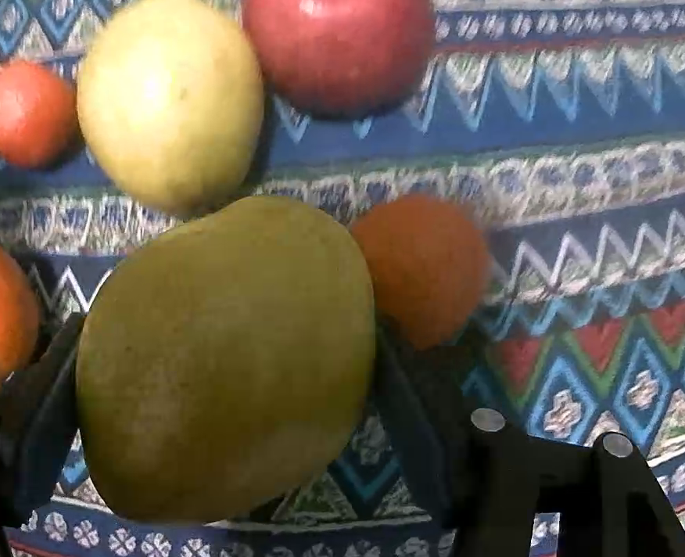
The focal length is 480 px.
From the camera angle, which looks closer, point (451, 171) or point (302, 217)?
point (302, 217)

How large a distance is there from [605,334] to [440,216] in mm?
90

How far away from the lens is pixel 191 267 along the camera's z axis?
0.088 m

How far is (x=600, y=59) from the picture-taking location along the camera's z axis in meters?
0.187

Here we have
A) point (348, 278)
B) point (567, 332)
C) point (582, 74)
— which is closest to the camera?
point (348, 278)

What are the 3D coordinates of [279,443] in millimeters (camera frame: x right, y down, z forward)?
(-11, 32, 88)

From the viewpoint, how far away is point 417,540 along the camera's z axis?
146 mm

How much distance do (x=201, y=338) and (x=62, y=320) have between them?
121 millimetres

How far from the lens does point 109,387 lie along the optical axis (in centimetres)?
8.0

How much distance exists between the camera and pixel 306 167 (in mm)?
183

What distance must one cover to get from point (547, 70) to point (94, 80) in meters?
0.186

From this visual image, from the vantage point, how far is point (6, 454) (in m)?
0.061

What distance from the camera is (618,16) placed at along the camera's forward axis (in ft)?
0.620

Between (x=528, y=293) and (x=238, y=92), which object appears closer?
(x=238, y=92)

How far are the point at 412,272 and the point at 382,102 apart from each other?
0.076 m

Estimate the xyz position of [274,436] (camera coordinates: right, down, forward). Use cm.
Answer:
(-1.2, 3.0, 8.7)

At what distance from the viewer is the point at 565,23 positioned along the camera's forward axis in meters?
0.191

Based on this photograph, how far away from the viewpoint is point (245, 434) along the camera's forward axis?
0.083m

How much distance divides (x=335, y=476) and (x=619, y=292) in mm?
124

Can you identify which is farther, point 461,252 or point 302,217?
point 461,252

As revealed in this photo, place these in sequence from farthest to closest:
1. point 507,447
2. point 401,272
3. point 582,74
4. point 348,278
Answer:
point 582,74 → point 401,272 → point 348,278 → point 507,447

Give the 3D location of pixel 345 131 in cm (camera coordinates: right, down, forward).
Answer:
(0.2, -5.8, 18.6)

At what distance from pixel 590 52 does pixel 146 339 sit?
8.64 inches
